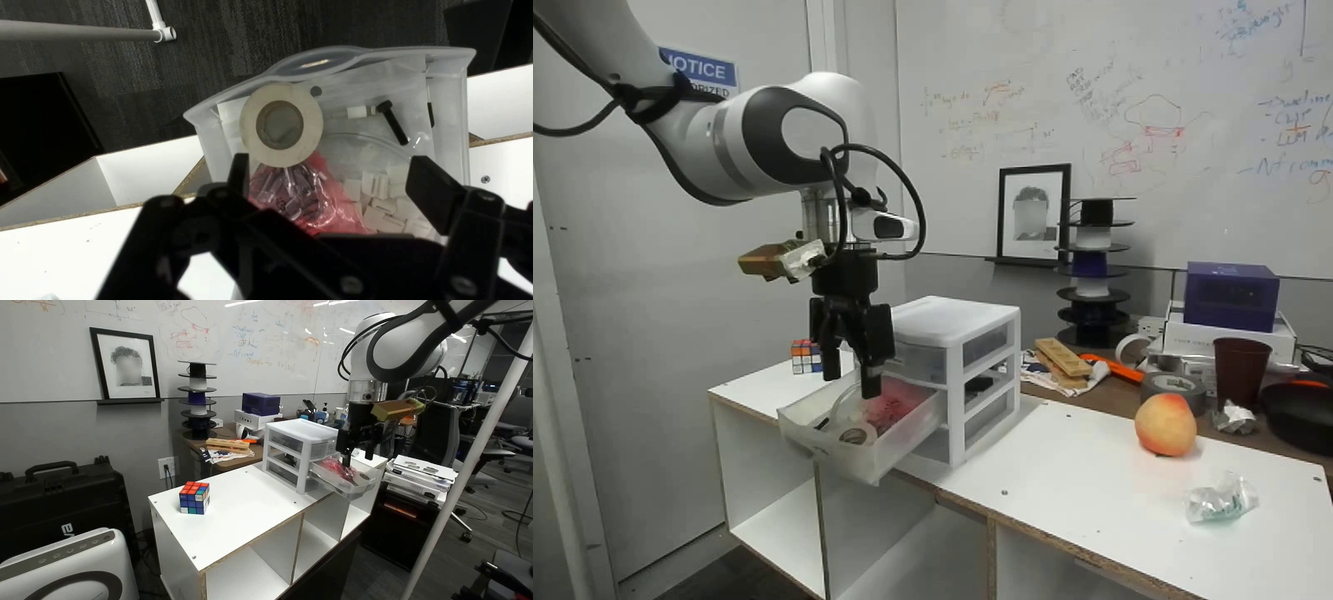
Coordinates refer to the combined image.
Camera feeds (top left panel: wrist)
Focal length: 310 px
1. Using depth, how far is the point at x=420, y=260 from the point at x=420, y=249? Answer in a sentence.
The vector from the point at x=420, y=260 to the point at x=420, y=249 has a length of 0.006 m.
2. Between the point at x=285, y=208 and the point at x=292, y=32, how far is it? Answer in a sentence.
The point at x=292, y=32 and the point at x=285, y=208 sit about 0.875 m from each other.
3. Is the camera closer to the point at x=205, y=200 than to the point at x=217, y=73? Return a boolean.
true
4. farther from camera: the point at x=420, y=260 than the point at x=285, y=208? Return a boolean.
false
5. Which is nearer to the camera, would you say: the point at x=420, y=249 or the point at x=292, y=32? Answer in a sentence.
Out of the point at x=420, y=249 and the point at x=292, y=32, closest to the camera is the point at x=420, y=249.
6. How far apart are the point at x=205, y=200 and the point at x=217, y=73 in real space, point to point? Answer in a sentence.
The segment joining the point at x=205, y=200 and the point at x=217, y=73 has a length of 0.985 m.
7. What's the distance from my viewpoint to the point at x=101, y=191? Answer in a sentence.
From the lens, the point at x=101, y=191 is about 0.631 m away.
